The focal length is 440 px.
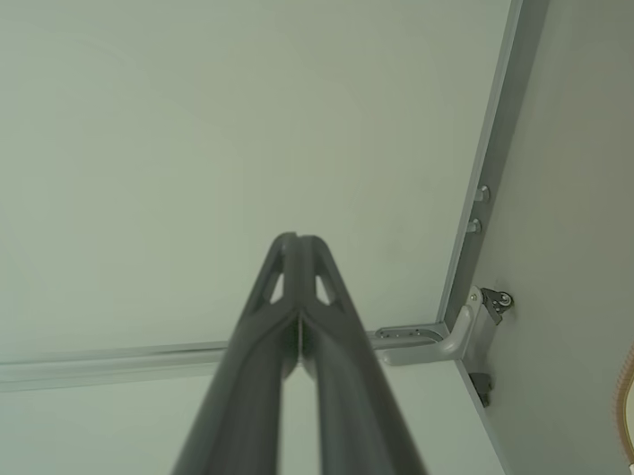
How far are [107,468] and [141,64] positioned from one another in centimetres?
75.7

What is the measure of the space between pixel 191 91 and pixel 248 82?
0.102m

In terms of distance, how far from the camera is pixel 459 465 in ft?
2.861

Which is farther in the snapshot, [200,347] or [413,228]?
[200,347]

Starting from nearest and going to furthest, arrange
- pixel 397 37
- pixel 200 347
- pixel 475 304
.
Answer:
pixel 397 37, pixel 475 304, pixel 200 347

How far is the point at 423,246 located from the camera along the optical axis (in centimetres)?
102.2

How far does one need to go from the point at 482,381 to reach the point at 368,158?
60.2 cm

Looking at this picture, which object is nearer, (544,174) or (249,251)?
(544,174)

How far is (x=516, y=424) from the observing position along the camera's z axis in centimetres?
98.0

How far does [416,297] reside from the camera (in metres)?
1.115

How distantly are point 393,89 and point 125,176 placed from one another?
528 millimetres

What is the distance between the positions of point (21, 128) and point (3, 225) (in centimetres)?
22.9

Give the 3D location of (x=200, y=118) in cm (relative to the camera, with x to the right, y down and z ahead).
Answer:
(-21.1, -21.5, 77.1)

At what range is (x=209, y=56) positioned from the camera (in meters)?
0.710

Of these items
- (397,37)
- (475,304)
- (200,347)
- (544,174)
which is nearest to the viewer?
(397,37)

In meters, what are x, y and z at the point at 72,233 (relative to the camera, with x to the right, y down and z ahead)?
(-0.506, -0.007, 0.871)

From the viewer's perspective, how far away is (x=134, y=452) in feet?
2.830

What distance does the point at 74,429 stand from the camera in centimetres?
89.2

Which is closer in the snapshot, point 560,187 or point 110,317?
point 560,187

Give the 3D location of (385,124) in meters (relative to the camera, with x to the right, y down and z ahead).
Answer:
(0.127, -0.214, 0.828)

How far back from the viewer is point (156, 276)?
969 millimetres

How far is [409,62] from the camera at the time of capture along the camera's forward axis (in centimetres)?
76.4

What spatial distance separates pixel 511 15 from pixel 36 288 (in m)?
1.095
